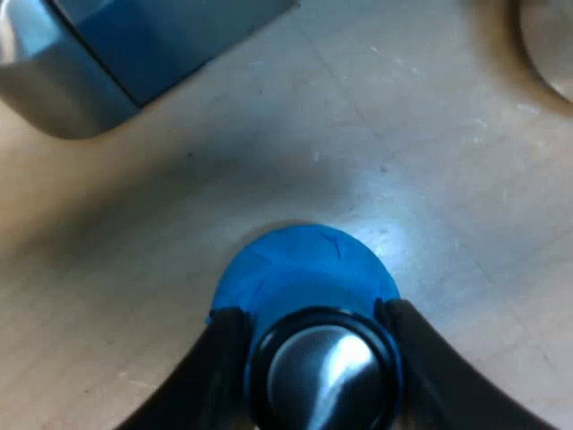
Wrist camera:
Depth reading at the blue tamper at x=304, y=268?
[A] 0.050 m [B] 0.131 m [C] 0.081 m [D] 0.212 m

B

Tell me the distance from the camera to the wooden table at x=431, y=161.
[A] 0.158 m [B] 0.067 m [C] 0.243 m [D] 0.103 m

A

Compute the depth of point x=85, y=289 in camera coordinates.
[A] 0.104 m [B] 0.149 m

B

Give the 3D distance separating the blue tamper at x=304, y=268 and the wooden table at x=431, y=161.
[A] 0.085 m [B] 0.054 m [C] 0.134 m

B

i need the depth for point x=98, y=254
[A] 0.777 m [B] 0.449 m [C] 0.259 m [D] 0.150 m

D

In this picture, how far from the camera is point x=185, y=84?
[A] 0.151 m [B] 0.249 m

A

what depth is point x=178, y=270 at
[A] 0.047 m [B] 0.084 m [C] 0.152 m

C

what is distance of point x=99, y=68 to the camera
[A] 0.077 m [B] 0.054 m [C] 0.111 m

C

